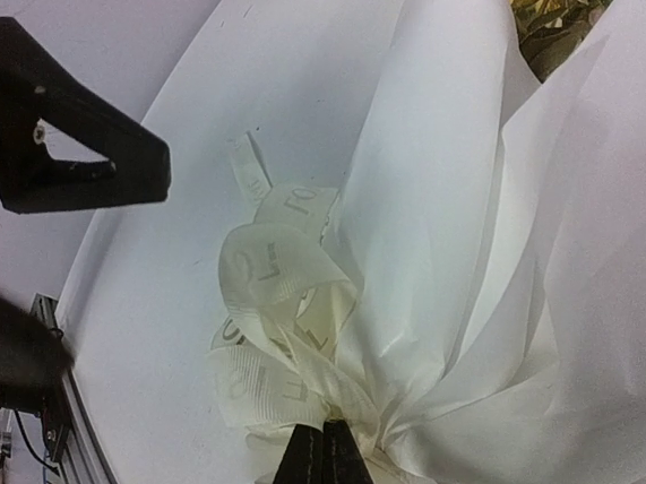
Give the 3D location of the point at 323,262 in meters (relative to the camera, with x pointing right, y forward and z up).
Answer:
(0.000, 0.112, -0.006)

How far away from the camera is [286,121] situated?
288 mm

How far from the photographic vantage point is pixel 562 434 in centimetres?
11.2

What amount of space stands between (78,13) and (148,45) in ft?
0.433

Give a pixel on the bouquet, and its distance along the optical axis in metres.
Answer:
(475, 252), 0.107 metres

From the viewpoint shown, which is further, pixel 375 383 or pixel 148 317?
pixel 148 317

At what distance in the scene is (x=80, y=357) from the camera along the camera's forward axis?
15.56 inches

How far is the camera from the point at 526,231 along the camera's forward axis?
10.8cm

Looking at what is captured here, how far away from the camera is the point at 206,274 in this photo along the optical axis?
28.2cm

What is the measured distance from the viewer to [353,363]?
10.9 cm

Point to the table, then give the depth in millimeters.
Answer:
(194, 138), 388 millimeters

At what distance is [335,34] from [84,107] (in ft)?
0.876

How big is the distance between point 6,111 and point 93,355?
369mm

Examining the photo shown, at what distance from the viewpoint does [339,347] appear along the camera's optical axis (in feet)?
0.364

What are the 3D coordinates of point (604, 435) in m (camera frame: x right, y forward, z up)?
(0.103, 0.104, -0.071)

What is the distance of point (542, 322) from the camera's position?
12.7 centimetres

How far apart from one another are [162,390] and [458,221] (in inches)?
10.06

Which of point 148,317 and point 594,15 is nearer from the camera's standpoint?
point 594,15
